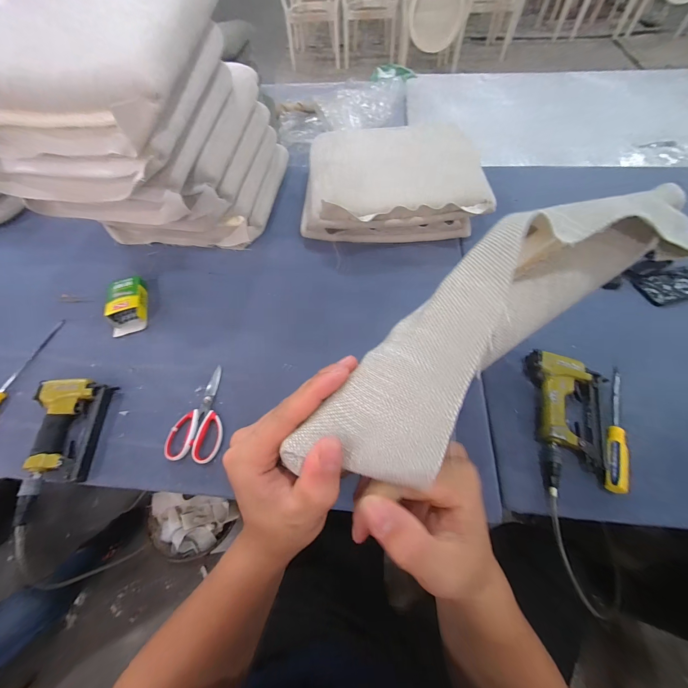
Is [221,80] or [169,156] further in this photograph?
[221,80]

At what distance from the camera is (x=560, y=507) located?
1.614 feet

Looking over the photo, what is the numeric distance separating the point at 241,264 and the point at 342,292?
0.289 metres

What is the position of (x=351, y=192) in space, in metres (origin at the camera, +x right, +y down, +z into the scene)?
(0.020, -0.378, 0.744)

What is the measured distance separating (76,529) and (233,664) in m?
1.574

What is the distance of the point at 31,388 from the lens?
2.087 ft

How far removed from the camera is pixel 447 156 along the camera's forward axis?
0.803 meters

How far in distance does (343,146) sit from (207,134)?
36.7cm

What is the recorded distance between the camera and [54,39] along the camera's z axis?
548 millimetres

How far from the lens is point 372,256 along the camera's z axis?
0.779 metres

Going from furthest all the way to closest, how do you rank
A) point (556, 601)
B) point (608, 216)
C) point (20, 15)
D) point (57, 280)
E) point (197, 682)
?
point (57, 280) → point (20, 15) → point (556, 601) → point (197, 682) → point (608, 216)

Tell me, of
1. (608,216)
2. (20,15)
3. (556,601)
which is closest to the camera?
(608,216)

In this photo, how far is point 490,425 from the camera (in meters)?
0.572

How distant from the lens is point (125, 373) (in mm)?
660

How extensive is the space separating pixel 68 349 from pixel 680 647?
6.206 ft

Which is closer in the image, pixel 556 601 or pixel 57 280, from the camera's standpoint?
pixel 556 601

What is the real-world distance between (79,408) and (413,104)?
6.635 feet

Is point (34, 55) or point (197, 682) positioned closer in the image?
point (197, 682)

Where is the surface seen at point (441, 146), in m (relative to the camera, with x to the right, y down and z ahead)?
(0.272, -0.549, 0.829)

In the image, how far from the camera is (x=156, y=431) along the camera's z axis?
60.1cm

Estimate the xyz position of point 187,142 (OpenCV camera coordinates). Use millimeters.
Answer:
(-328, -423, 625)

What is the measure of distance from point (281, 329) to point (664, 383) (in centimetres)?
93.7

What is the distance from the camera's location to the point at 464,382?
170 millimetres
